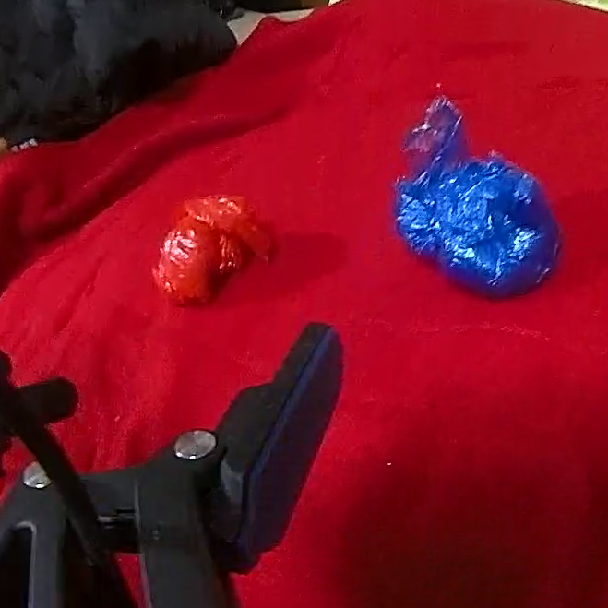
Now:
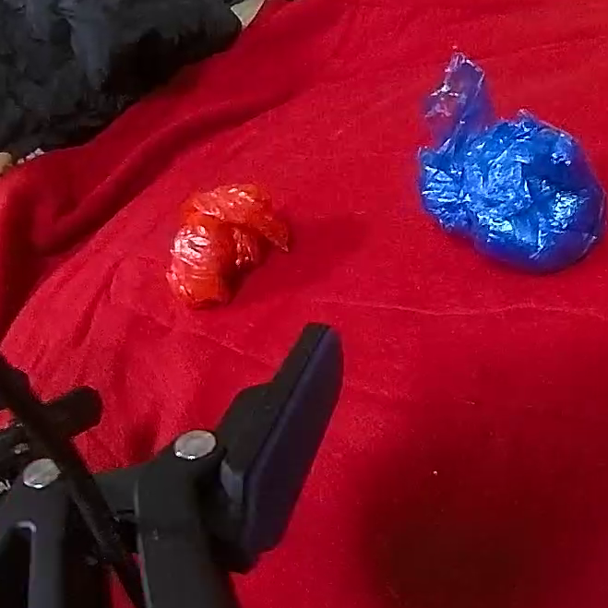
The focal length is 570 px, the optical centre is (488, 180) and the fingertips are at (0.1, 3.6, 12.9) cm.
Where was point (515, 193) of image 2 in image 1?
[479, 224]
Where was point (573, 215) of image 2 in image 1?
[530, 248]
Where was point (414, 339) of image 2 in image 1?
[383, 349]
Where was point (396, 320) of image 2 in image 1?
[366, 331]
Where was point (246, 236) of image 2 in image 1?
[231, 243]
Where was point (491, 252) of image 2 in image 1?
[453, 275]
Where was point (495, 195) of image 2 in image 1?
[462, 224]
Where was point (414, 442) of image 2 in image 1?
[383, 447]
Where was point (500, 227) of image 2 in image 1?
[464, 253]
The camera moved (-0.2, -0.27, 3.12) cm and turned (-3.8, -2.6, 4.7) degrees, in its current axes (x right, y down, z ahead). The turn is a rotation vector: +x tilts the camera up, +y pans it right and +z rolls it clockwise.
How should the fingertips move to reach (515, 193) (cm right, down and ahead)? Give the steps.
Same point in image 1: (479, 224)
Lens distortion: small
Corrected for the turn = (479, 224) rotated by (3.8, 2.6, -4.7) degrees = (507, 186)
Shift in x = 507 - 515 = -8 px, too small to triangulate
Depth ≈ 24.0 cm
Right of the camera = (x - centre x) * depth / focal length = (515 - 488) * 24.0 / 570 = 1.1 cm
Down from the camera = (y - centre y) * depth / focal length = (193 - 180) * 24.0 / 570 = 0.5 cm
Offset = (right, down, depth) - fingertips = (1.1, 0.5, 24.0) - (0.1, 3.6, 12.9) = (1.0, -3.1, 11.1) cm
Would the fingertips close on that exact spot? no
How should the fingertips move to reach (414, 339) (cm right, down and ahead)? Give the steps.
Same point in image 1: (383, 349)
Lens distortion: too large to triangulate
Depth ≈ 25.6 cm
Right of the camera ≈ -3.4 cm
Down from the camera ≈ 7.4 cm
Offset = (right, down, depth) - fingertips = (-3.4, 7.4, 25.6) - (0.1, 3.6, 12.9) = (-3.5, 3.8, 12.7) cm
Would the fingertips close on that exact spot? no
